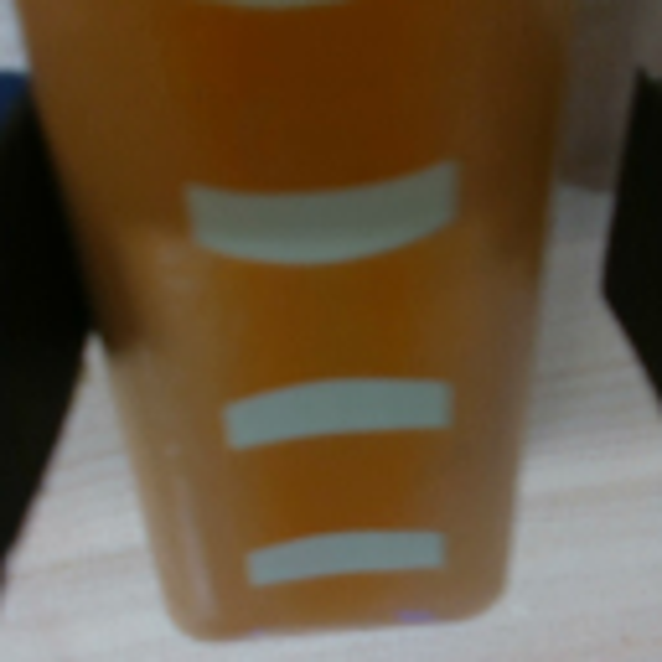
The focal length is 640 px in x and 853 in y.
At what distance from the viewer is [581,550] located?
0.108 metres

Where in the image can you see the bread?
(323, 312)
